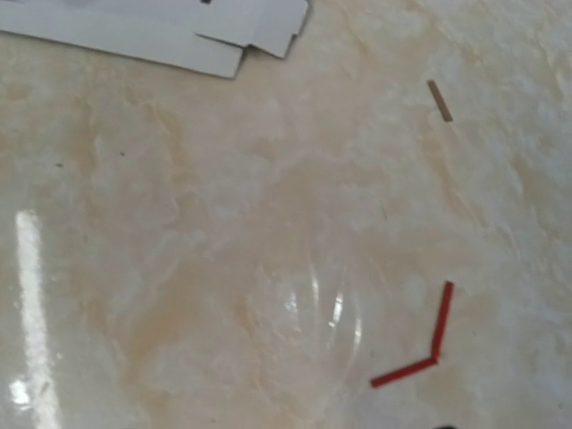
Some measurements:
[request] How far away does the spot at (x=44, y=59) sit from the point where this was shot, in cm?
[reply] Approximately 26.7 cm
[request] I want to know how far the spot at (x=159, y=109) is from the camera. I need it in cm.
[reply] Approximately 25.4 cm
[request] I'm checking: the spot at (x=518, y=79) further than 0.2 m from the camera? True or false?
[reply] True
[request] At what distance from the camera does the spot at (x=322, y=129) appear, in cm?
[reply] Approximately 25.3 cm
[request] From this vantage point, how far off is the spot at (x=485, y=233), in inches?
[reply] Approximately 9.2 in
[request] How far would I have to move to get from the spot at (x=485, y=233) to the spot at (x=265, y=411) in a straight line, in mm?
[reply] Approximately 146 mm
